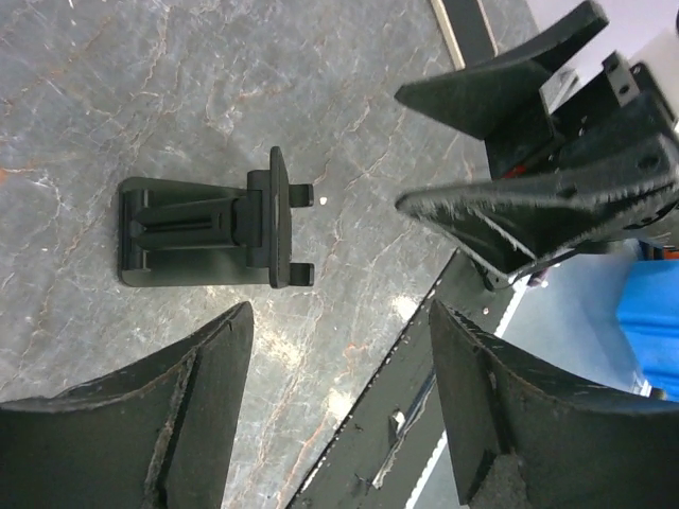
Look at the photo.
Query: Could you estimate how far the point at (x=509, y=276) is from the camera?
Result: Approximately 240 mm.
Query: Which is closer to the camera if you compare the point at (x=318, y=286) and the point at (x=33, y=133)?
Result: Should be the point at (x=33, y=133).
Query: How far back from the lens is the point at (x=45, y=446)?
Result: Approximately 49 mm.
Query: What's the camera depth reading for the point at (x=355, y=246)?
Result: Somewhere near 376 mm.
Query: 390 mm: is the point at (x=612, y=113) farther than that from the camera?
Result: no
Query: How far is the point at (x=318, y=286) located from the point at (x=612, y=113)?
Result: My estimate is 234 mm.
Query: What distance separates the point at (x=28, y=142) from the camera?
Result: Close to 234 mm.
